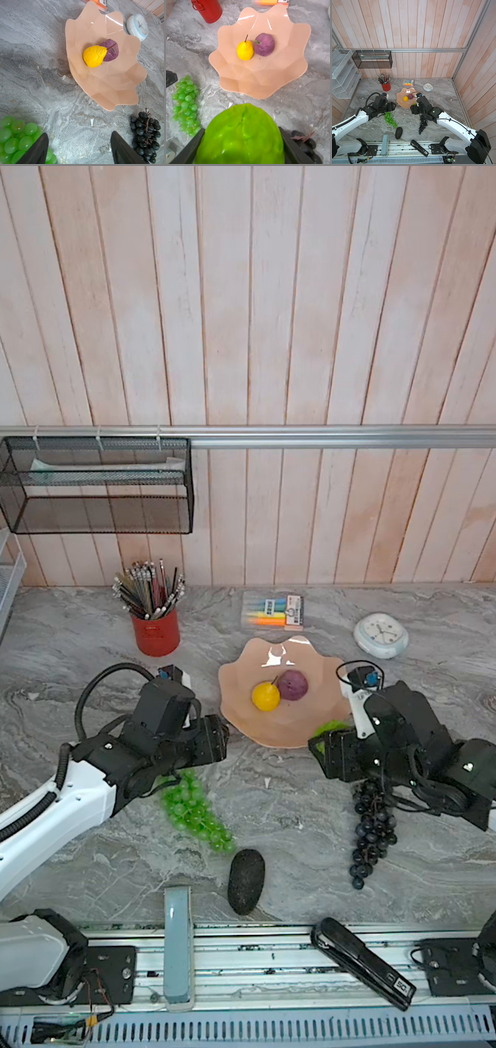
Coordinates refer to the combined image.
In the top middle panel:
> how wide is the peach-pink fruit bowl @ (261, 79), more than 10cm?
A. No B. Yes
B. Yes
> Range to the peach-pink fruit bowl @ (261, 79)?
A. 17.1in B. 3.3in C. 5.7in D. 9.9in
D. 9.9in
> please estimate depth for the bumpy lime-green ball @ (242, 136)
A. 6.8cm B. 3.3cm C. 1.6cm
A. 6.8cm
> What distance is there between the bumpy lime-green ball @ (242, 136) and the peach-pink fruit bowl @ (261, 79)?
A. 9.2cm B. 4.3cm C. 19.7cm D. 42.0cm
C. 19.7cm
